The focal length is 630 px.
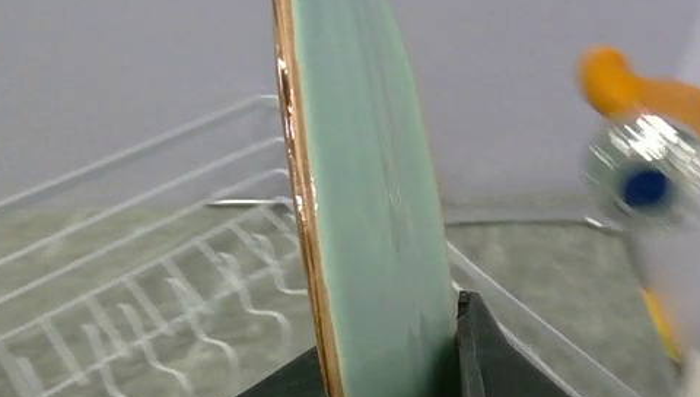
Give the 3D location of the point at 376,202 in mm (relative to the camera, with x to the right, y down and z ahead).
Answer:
(4, 1, 91)

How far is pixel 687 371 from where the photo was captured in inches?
11.42

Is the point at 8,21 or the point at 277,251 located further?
the point at 277,251

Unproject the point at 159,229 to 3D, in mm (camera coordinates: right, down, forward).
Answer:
(-158, 27, 567)

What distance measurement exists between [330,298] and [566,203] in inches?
21.59

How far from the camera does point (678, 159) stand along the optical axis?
16.6cm

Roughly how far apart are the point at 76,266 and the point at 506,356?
504mm

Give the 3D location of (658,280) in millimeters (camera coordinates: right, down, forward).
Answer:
(268, 71, 515)

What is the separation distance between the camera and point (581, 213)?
0.577 meters

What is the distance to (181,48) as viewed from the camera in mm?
487

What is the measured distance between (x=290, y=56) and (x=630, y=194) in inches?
5.09

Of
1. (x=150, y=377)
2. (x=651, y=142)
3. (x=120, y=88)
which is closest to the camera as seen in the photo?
(x=651, y=142)

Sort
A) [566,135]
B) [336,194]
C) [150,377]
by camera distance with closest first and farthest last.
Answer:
[336,194]
[150,377]
[566,135]

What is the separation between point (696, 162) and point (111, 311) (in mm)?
451

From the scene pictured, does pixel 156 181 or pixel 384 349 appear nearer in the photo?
pixel 384 349

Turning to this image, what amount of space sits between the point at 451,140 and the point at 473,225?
82 mm

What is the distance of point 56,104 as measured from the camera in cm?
51.8

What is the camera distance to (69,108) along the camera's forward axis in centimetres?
52.1

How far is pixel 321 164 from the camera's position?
82 mm

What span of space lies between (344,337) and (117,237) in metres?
0.518

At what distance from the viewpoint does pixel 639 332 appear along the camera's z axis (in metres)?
0.486

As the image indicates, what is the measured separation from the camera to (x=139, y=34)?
479 millimetres

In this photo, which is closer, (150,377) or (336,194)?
(336,194)
